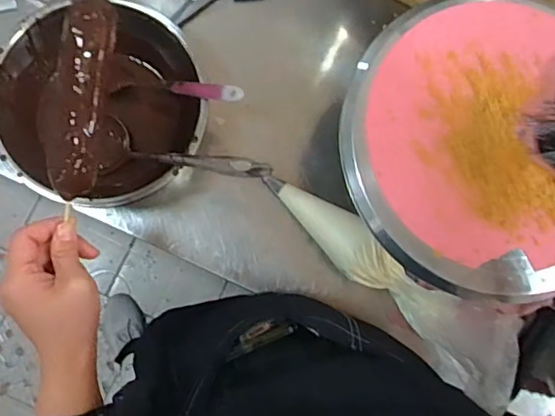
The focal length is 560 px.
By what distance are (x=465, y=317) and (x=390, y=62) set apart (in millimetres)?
260

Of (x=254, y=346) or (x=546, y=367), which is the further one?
(x=546, y=367)

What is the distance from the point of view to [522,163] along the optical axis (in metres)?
0.508

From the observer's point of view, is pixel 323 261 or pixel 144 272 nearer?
pixel 323 261

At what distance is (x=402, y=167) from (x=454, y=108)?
73mm

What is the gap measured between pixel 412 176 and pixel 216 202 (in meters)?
0.216

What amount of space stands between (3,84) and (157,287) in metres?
0.853

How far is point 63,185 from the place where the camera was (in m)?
0.417

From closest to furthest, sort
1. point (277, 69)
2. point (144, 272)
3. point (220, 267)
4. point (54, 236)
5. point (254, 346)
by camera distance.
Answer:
point (54, 236), point (254, 346), point (220, 267), point (277, 69), point (144, 272)

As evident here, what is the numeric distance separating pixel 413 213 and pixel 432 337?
0.156 meters

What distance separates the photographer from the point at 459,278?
19.80 inches

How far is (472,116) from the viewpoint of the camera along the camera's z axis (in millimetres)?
515

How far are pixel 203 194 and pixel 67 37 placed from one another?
0.247m

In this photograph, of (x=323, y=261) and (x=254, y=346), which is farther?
(x=323, y=261)

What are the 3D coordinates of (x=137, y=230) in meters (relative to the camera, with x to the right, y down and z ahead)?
(-0.153, 0.025, 0.602)

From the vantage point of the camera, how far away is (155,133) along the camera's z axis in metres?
0.622

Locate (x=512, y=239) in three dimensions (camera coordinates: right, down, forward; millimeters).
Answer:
(212, 28, 511)

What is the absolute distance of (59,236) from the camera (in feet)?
1.421

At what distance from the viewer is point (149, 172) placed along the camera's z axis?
1.924ft

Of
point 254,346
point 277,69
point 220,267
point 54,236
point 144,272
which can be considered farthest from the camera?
point 144,272

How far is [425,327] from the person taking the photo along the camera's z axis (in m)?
0.591

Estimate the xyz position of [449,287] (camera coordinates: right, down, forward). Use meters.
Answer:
(0.156, 0.073, 0.511)

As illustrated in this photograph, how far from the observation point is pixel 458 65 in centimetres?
52.8
